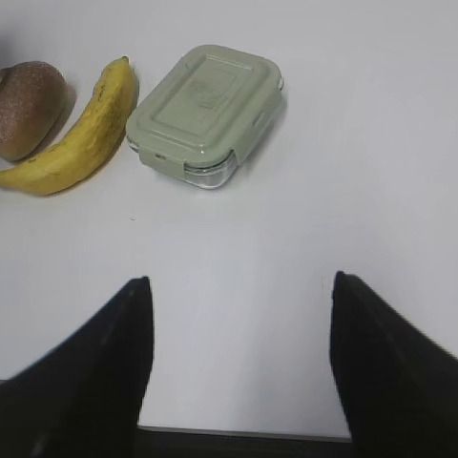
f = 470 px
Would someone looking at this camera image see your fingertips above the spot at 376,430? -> Yes.
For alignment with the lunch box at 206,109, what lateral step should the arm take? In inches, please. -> Left 0.9 inches.
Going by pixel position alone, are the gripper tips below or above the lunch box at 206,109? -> Below.
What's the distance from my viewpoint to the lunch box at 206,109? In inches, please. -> 15.8 inches.
